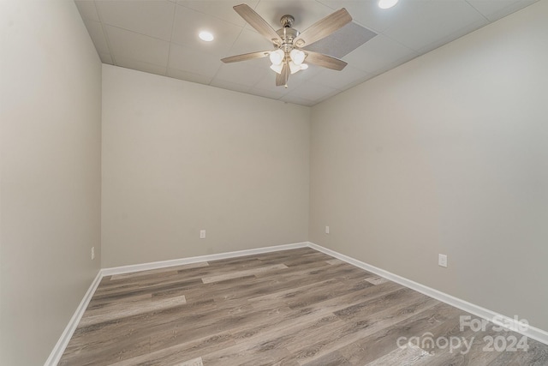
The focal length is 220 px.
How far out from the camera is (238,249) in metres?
3.58

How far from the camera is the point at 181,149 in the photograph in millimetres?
3178

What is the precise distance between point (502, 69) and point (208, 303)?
340cm

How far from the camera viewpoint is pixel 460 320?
6.41 ft

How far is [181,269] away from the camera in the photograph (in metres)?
3.00

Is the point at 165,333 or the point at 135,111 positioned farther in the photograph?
the point at 135,111

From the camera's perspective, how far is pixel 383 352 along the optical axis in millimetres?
1566

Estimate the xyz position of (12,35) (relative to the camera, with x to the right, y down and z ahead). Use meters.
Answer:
(-1.21, -0.68, 1.03)

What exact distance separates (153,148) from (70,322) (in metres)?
2.01

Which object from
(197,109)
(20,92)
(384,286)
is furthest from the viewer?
(197,109)

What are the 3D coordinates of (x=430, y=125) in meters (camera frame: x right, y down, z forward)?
(1.70, -0.62, 2.41)

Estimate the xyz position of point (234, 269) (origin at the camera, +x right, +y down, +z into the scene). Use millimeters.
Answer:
(-546, 1186, 3045)

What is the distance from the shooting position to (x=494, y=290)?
6.36ft

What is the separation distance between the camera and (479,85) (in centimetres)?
205

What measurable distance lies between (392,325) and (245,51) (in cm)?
300

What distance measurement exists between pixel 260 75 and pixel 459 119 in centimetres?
230

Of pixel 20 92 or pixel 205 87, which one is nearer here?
pixel 20 92

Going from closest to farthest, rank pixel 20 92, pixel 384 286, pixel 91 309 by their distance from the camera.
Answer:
pixel 20 92, pixel 91 309, pixel 384 286

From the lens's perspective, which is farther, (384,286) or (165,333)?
(384,286)

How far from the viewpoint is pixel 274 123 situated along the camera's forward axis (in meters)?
3.89

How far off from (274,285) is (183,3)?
2864 mm

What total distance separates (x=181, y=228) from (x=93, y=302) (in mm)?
1208

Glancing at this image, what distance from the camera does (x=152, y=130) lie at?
118 inches
